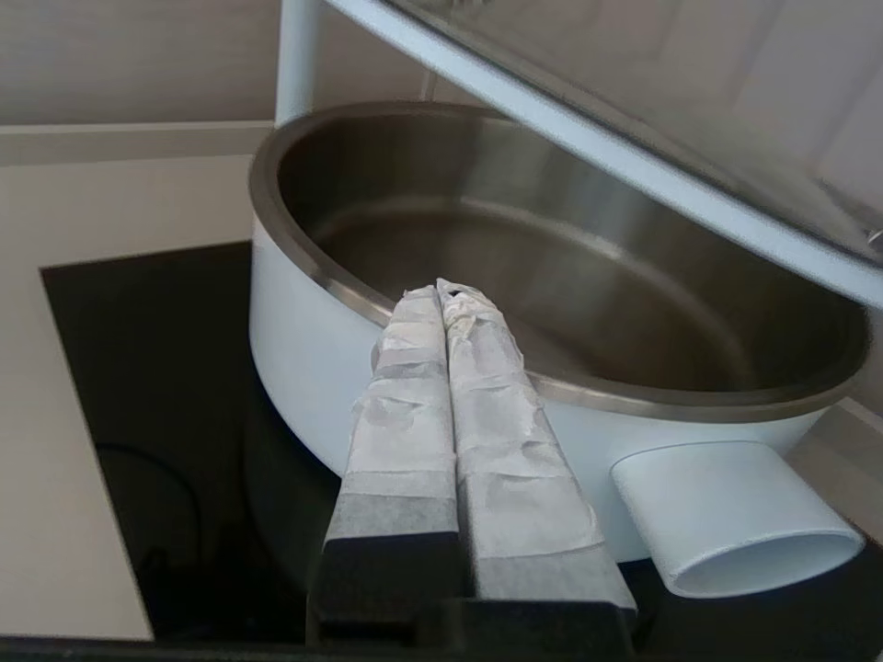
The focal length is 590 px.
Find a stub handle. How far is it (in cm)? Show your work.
Position in the image: (731, 516)
Edges: (724, 443), (755, 592)
Apparent size = √((755 − 724)² + (592 − 443)²) = 152 px
Real size ≈ 5.2 cm
Depth = focal length × real size ÷ apparent size = 590 × 5.2 ÷ 152 = 20.2 cm
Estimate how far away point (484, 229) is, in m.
0.476
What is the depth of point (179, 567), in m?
0.236
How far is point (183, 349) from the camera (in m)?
0.342
